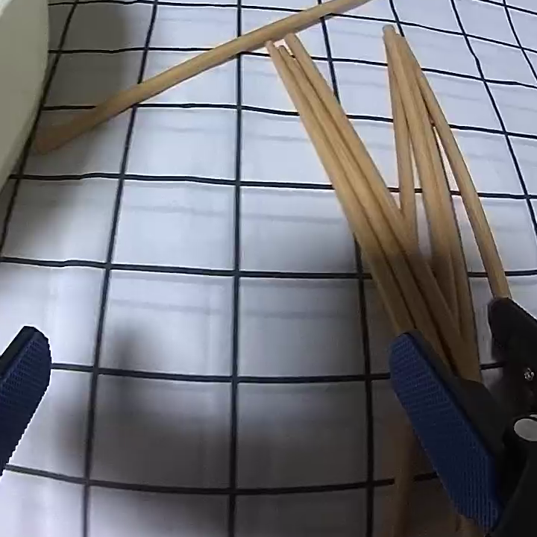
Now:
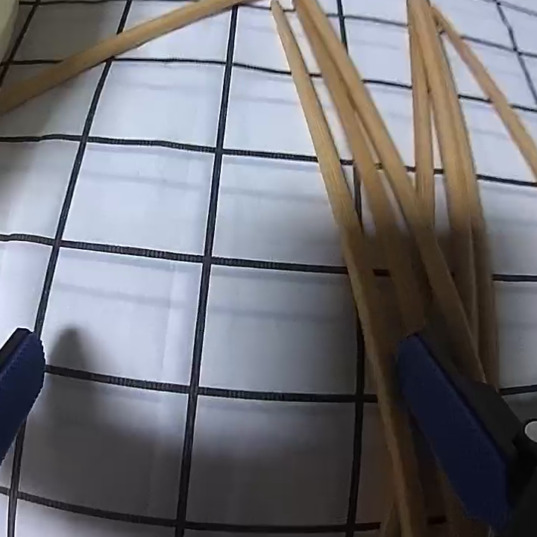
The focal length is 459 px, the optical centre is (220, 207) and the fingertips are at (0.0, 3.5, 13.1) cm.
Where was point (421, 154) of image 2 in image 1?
[403, 177]
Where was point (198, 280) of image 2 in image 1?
[231, 291]
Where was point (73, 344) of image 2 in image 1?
[131, 349]
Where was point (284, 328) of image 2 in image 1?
[304, 325]
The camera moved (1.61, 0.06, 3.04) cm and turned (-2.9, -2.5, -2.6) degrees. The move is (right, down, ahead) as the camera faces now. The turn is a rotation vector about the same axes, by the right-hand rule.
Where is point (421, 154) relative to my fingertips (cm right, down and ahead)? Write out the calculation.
Same point in image 1: (403, 177)
Lens distortion: too large to triangulate
Depth by eye ≈ 15.3 cm
Right of the camera ≈ 7.2 cm
Down from the camera ≈ -1.9 cm
Offset = (right, down, depth) − fingertips = (7.2, -1.9, 15.3) − (0.0, 3.5, 13.1) = (7.2, -5.4, 2.2) cm
Would the fingertips close on that exact spot? no
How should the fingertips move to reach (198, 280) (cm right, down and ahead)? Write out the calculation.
Same point in image 1: (231, 291)
Lens distortion: small
Without the rotation = (231, 291) rotated by (2.9, 2.5, 2.6) degrees = (248, 268)
Disparity in x = 248 − 198 = 50 px
Pixels from centre = 248 − 220 = 28 px
Depth = (focal length × move right − pixels from centre × move ahead) / disparity = (459 × 1.61 − 28 × 3.04) / 50 = (738.99 − 85.12) / 50 = 653.87 / 50 = 13.1 cm
Right of the camera = (x − centre x) × depth / focal length = (198 − 220) × 13.1 / 459 = -0.6 cm
Down from the camera = (y − centre y) × depth / focal length = (280 − 207) × 13.1 / 459 = 2.1 cm
Offset = (right, down, depth) − fingertips = (-0.6, 2.1, 13.1) − (0.0, 3.5, 13.1) = (-0.6, -1.4, 0.0) cm
Would the fingertips close on that exact spot? maybe
